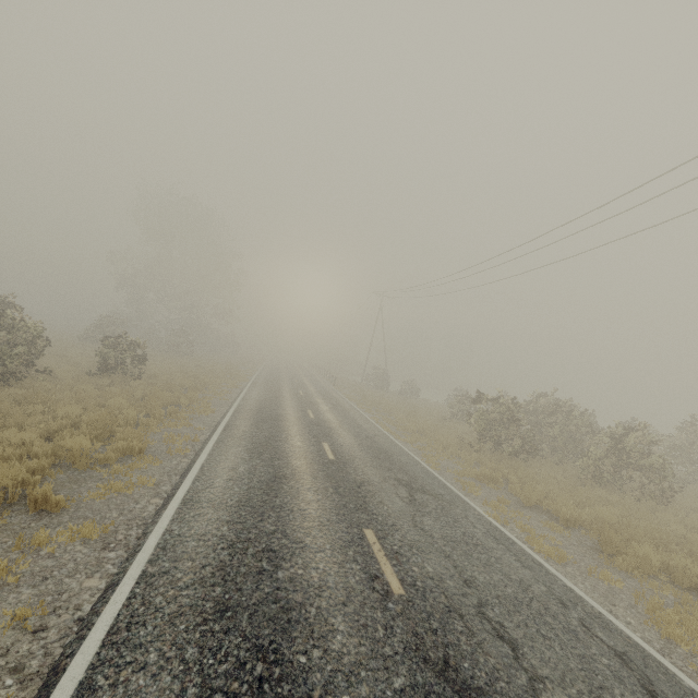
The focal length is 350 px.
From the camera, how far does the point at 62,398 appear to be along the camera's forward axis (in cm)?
1233

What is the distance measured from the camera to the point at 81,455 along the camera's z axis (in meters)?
8.31

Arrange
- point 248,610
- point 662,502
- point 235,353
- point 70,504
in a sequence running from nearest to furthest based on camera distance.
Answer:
point 248,610 → point 70,504 → point 662,502 → point 235,353

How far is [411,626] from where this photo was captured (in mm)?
4438

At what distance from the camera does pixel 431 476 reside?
1129 cm

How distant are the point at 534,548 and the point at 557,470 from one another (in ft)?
27.9

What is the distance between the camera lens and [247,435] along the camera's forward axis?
11750 mm

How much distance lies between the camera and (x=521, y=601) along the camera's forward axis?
547cm

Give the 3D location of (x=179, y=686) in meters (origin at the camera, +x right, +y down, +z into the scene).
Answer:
(-1.57, 3.13, 3.24)

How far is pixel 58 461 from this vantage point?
25.3ft

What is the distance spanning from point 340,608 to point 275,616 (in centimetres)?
86

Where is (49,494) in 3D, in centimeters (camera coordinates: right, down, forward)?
(-507, 246, 591)

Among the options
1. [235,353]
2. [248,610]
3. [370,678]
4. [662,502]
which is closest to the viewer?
[370,678]

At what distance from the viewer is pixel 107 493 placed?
6.73 metres

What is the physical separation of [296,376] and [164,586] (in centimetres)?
3159

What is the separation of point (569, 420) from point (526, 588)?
571 inches

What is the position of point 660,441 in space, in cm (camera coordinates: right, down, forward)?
(1257, 372, 1409)

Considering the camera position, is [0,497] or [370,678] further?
[0,497]

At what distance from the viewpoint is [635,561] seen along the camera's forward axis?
307 inches

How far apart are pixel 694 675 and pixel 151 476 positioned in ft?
32.6

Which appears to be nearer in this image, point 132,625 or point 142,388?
point 132,625

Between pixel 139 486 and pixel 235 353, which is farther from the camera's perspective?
pixel 235 353
